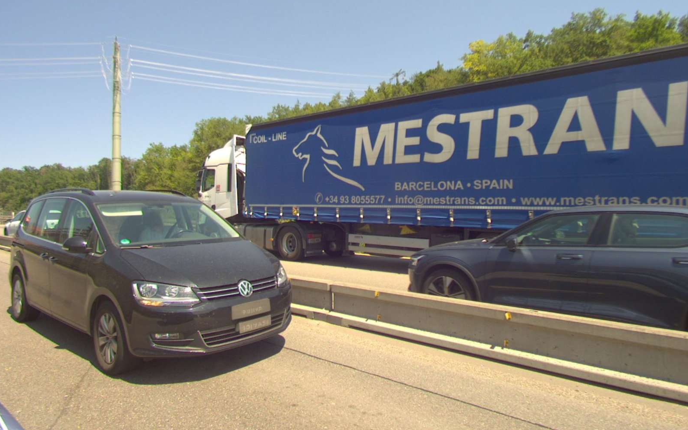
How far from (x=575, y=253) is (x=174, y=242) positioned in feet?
14.4

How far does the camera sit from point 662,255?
4.12 metres

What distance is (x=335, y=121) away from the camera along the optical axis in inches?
432

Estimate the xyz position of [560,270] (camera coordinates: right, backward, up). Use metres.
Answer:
(2.24, -4.53, -0.55)

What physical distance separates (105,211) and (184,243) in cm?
130

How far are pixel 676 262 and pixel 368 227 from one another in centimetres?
855

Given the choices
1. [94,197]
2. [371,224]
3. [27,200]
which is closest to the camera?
[94,197]

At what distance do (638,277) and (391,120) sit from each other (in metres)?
6.53

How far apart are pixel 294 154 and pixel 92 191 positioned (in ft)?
20.8

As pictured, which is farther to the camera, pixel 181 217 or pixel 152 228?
pixel 152 228

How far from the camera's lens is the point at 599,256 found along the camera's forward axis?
4422 mm

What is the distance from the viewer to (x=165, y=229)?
20.5ft

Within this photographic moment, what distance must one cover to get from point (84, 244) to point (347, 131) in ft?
23.8

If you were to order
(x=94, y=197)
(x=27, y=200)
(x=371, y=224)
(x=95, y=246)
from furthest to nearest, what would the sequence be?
1. (x=371, y=224)
2. (x=27, y=200)
3. (x=94, y=197)
4. (x=95, y=246)

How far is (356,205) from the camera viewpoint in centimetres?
1053

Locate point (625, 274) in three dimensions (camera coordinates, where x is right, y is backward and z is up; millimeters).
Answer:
(2726, -4243, -554)

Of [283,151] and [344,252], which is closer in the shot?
[344,252]

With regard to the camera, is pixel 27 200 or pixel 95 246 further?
pixel 27 200

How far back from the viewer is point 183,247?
4745 millimetres

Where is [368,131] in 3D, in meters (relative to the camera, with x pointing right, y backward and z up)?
(0.57, -10.30, 1.95)

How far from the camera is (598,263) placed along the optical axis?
4407mm

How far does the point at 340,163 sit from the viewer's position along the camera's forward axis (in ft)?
35.6

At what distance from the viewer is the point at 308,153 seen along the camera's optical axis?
38.1 ft
